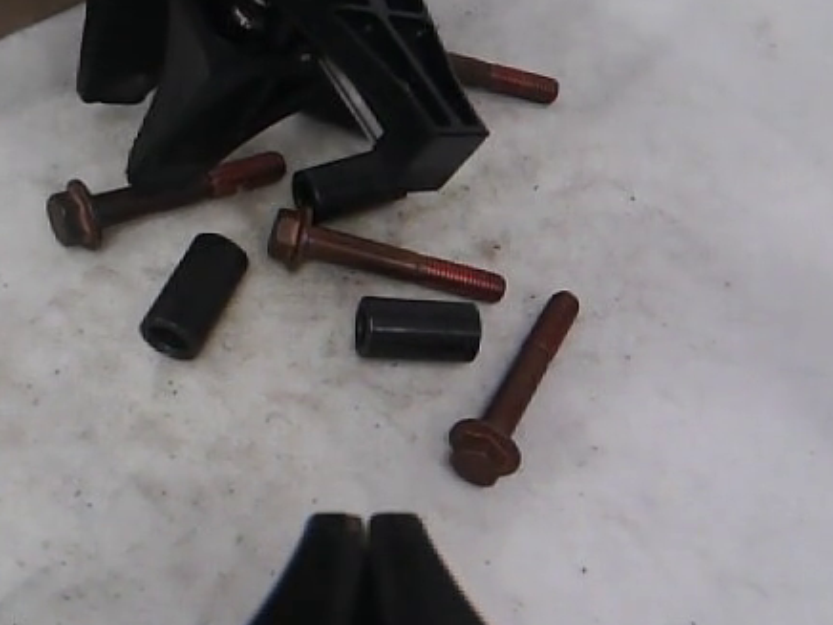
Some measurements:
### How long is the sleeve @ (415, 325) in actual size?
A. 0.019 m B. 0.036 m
B

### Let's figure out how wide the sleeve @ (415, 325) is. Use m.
0.017 m

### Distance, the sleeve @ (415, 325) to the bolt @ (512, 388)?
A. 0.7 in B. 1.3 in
B

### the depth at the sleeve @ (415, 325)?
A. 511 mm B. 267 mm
B

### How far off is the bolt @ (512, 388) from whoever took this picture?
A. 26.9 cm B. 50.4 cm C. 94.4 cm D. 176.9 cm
A

